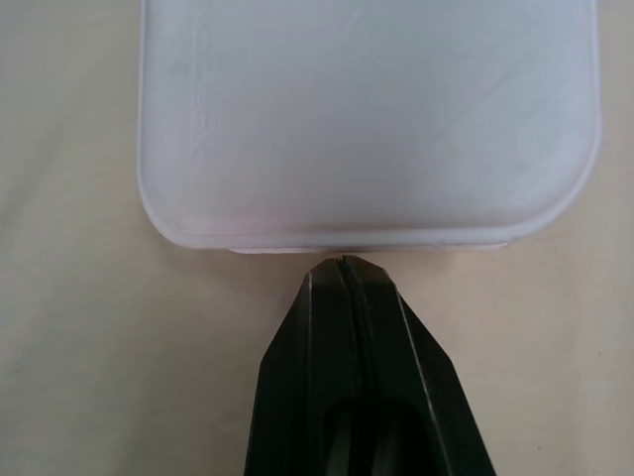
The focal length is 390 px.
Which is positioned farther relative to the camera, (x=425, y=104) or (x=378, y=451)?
(x=425, y=104)

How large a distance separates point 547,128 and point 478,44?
22mm

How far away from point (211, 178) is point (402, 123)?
0.144 ft

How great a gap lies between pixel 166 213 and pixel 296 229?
33 millimetres

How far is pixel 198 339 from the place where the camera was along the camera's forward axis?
0.101 meters

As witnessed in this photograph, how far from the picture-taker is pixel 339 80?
0.085 m

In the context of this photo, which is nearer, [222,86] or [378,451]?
[378,451]

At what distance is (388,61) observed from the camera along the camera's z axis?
84 millimetres

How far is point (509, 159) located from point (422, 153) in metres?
0.017

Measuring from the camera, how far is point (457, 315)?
3.95 inches

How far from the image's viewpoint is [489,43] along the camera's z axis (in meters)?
0.078

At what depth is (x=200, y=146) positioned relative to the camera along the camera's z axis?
0.090 metres

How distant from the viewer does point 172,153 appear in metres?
0.092

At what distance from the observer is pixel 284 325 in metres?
0.071

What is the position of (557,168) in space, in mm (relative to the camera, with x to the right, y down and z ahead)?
(50, -14, 78)

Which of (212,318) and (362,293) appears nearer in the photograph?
(362,293)

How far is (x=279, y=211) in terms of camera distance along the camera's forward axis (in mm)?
83

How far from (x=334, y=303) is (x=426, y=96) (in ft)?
0.160

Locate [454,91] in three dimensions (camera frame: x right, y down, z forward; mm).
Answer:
(30, -31, 81)

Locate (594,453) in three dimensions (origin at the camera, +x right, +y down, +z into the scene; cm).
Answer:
(6.8, 5.2, 9.2)
